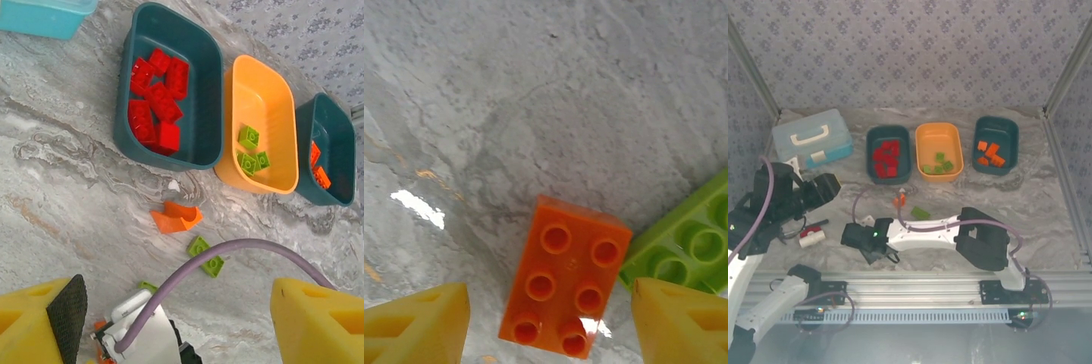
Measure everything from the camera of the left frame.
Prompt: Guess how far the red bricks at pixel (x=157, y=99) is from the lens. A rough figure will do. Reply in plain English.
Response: The camera is 452 mm from the red bricks at pixel (x=157, y=99).

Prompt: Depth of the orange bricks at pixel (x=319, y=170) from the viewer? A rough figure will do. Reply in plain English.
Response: Somewhere near 653 mm.

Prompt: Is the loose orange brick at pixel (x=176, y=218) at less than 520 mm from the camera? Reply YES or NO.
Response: YES.

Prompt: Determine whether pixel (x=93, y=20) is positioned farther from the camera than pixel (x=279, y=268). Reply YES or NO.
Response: NO.

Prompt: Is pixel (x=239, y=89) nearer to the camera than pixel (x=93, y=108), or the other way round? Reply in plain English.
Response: Closer: pixel (x=93, y=108)

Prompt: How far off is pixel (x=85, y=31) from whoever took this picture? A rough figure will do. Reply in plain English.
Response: 431 mm, roughly.

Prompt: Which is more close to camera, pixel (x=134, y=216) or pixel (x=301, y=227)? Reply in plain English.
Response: Going with pixel (x=134, y=216).

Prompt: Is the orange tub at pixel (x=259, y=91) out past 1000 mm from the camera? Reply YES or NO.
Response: NO.

